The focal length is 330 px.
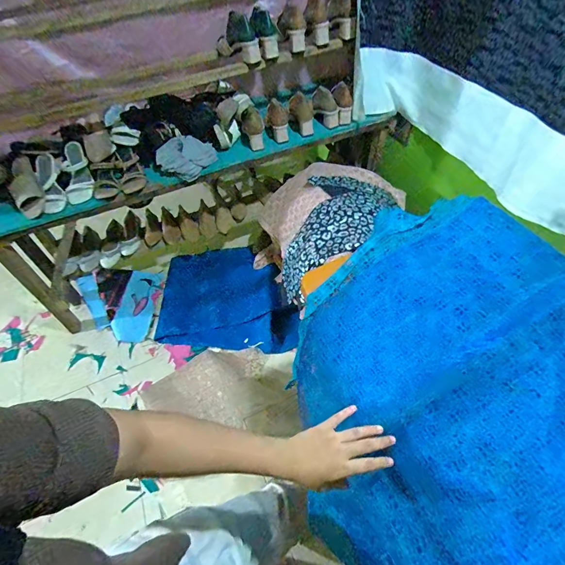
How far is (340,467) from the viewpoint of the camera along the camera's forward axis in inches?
17.29

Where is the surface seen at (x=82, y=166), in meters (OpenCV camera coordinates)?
(-0.673, -0.389, 1.117)

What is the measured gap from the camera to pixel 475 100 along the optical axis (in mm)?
980

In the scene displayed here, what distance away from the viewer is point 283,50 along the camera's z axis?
1090mm

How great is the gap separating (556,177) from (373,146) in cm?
71.3

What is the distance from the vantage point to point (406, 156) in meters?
1.38

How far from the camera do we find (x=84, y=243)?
1.55 meters

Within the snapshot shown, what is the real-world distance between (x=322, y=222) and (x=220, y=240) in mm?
755

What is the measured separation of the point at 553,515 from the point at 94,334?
1560 millimetres

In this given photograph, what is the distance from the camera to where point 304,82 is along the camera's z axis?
121.9 cm

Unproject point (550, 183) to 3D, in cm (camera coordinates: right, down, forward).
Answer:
(67.3, -24.9, 83.4)

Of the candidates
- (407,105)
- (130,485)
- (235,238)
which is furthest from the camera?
(235,238)

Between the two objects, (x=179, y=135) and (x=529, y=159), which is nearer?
(x=529, y=159)

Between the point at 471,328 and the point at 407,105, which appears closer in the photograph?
the point at 471,328

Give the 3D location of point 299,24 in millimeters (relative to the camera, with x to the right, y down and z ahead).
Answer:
(55, -819, 1055)

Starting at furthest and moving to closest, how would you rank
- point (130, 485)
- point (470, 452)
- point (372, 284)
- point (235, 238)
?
point (235, 238), point (130, 485), point (372, 284), point (470, 452)

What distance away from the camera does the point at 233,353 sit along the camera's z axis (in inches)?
53.88

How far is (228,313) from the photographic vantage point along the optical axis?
1482mm

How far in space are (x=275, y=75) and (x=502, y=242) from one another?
3.047ft

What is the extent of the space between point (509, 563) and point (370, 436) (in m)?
0.20

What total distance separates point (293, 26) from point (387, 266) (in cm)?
92.9

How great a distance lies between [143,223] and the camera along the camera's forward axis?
1555 millimetres

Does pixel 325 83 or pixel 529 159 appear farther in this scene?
pixel 325 83
